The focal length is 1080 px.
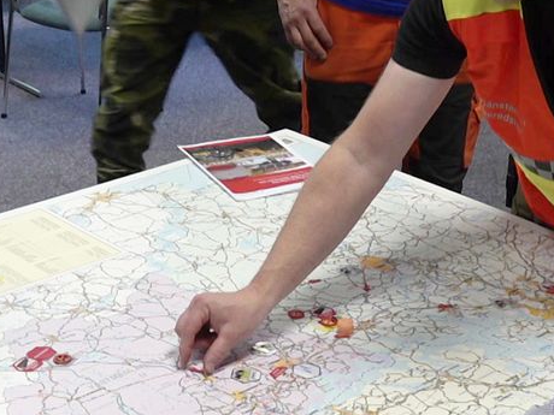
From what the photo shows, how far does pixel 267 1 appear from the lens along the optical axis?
253 cm

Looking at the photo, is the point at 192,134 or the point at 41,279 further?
the point at 192,134

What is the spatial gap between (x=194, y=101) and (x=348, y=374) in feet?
10.9

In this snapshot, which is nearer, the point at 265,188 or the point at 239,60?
the point at 265,188

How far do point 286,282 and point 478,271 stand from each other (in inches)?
12.1

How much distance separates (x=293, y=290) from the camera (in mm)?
1542

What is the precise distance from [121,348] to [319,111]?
132 centimetres

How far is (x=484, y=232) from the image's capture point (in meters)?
1.71

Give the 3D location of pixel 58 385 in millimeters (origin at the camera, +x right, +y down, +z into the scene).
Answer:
(-265, 216, 1313)

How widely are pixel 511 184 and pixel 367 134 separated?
53 cm

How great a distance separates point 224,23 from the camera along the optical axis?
252 cm

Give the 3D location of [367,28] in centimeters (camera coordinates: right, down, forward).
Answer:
(21, -42, 250)

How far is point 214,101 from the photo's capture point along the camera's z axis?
460cm

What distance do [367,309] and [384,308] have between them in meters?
0.02

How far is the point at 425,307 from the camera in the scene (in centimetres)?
151

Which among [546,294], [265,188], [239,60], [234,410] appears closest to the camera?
[234,410]

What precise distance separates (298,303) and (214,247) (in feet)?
0.62

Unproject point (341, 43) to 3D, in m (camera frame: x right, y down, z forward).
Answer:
(0.15, -0.38, 2.53)

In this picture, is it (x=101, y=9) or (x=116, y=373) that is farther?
(x=101, y=9)

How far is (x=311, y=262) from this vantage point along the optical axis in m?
1.54

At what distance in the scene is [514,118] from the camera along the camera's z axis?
164 centimetres

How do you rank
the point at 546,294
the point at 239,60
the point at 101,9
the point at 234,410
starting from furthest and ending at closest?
1. the point at 101,9
2. the point at 239,60
3. the point at 546,294
4. the point at 234,410

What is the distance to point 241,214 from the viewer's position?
1.76m
